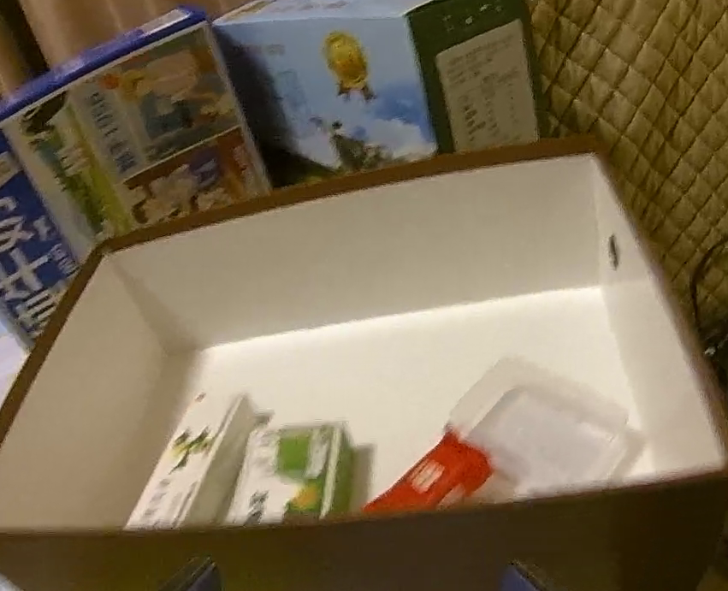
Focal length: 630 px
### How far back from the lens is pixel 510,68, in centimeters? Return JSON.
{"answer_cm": 45.1}

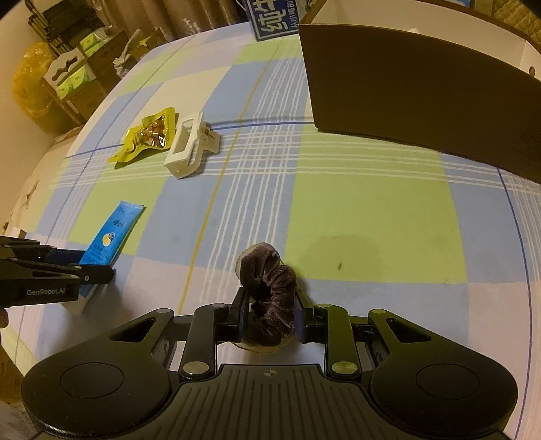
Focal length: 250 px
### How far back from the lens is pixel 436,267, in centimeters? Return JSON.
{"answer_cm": 16.0}

